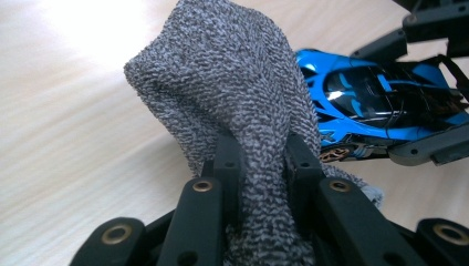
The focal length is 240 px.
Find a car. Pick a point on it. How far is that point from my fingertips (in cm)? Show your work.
Where the fingertips would meet: pixel (256, 146), depth: about 11.2 cm
Car: pixel (386, 103), depth: about 13.6 cm
Forward = object depth - fingertip depth = 13.6 - 11.2 = 2.4 cm
Right of the fingertips: about 7.7 cm
Down from the fingertips: about -2.3 cm
Straight-line distance = sqrt(forward^2 + right^2 + down^2) = sqrt(2.4^2 + 7.7^2 + (-2.3)^2) = 8.4 cm
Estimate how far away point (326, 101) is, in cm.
13.1
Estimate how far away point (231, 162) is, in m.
0.078
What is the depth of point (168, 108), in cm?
10.3
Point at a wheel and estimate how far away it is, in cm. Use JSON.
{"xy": [334, 153], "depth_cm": 12.8}
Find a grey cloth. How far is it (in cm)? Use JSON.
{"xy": [216, 78], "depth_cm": 9.4}
